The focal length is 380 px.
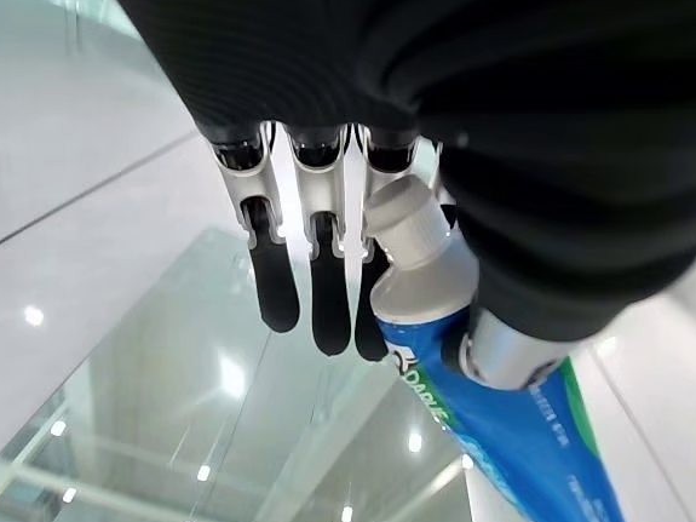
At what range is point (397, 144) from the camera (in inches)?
4.54

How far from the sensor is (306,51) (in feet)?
0.216

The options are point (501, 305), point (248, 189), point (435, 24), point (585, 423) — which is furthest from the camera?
point (248, 189)

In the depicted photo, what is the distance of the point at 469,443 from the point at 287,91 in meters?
0.107

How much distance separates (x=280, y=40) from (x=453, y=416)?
0.334ft

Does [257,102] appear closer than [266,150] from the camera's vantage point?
Yes

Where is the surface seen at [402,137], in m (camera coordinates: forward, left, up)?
(0.111, -0.016, 0.035)

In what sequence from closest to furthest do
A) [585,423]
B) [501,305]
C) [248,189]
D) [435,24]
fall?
[435,24]
[501,305]
[585,423]
[248,189]

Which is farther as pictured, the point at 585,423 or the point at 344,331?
the point at 344,331

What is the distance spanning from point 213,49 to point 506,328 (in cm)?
7.5

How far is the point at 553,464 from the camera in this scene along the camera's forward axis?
0.100 m

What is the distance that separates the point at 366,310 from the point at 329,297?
0.067 feet

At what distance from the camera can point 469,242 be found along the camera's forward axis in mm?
68

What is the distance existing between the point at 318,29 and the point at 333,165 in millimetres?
67

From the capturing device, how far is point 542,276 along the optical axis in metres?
0.059

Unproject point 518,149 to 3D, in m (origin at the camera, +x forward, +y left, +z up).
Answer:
(0.052, -0.023, 0.015)

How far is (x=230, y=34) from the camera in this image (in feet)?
0.222

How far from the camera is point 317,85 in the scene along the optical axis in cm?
7.2

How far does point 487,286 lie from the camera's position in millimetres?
73

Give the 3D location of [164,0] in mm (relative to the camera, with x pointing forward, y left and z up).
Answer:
(67, 30, 43)

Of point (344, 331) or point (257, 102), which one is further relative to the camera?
point (344, 331)

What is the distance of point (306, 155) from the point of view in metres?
0.125

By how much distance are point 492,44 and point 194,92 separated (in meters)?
0.060
